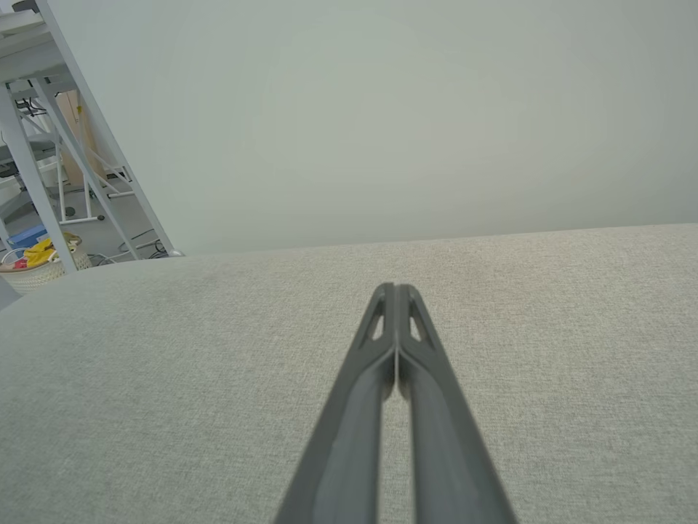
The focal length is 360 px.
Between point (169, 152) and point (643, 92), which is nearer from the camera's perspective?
point (643, 92)

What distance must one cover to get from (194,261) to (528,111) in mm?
542

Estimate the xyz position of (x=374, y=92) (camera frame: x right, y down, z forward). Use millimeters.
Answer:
(40, -268, 561)

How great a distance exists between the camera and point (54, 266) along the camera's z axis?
1.40 meters

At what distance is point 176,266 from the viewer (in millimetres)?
531

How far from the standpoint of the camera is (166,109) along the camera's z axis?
2.278 ft

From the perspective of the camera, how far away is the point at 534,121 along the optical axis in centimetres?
51.3

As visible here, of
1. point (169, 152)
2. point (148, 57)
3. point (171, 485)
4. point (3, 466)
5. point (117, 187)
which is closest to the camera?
point (171, 485)

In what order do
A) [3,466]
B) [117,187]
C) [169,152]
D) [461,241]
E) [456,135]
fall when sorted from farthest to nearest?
[117,187]
[169,152]
[456,135]
[461,241]
[3,466]

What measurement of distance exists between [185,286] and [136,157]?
1.559 feet

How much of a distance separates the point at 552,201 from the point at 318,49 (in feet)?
1.48

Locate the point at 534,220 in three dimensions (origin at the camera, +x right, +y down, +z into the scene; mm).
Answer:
(324, -73, 596)

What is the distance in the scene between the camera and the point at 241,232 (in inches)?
31.99

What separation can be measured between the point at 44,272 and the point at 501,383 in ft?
5.50

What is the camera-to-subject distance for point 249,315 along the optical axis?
36.9 centimetres

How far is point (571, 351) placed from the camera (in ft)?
0.80

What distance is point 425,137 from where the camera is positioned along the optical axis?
1.893 ft

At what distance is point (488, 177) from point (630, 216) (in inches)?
9.60

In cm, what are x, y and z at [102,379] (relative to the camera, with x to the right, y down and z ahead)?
(-22.2, 10.6, 33.7)

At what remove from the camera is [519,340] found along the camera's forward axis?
0.26 m

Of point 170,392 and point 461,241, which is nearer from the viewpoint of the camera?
point 170,392

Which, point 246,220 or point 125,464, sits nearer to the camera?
point 125,464

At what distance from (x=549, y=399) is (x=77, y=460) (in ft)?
1.10
